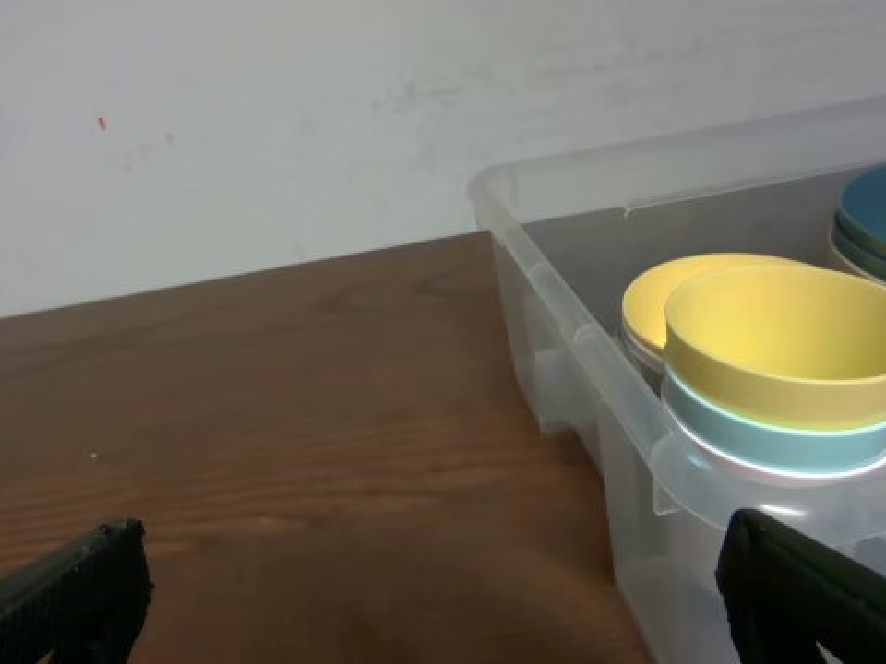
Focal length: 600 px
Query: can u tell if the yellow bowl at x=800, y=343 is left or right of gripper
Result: Right
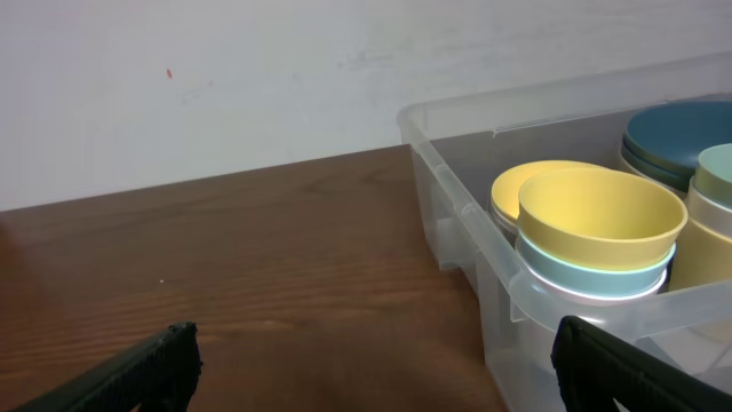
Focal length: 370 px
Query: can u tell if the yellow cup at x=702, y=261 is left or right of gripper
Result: Right
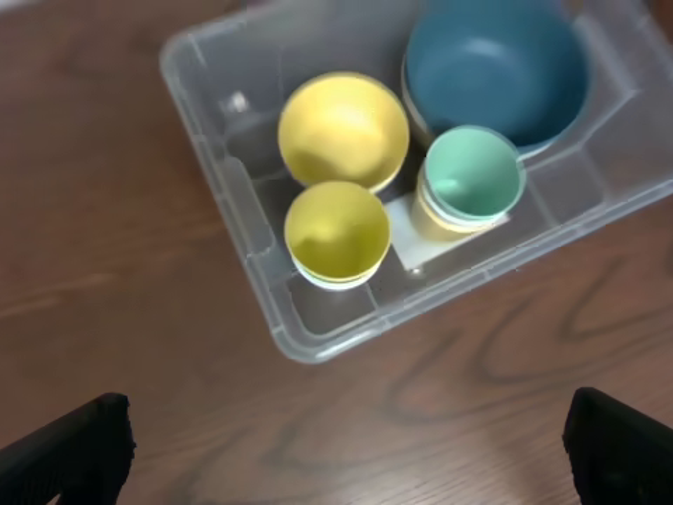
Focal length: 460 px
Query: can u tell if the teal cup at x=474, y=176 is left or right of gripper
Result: Right
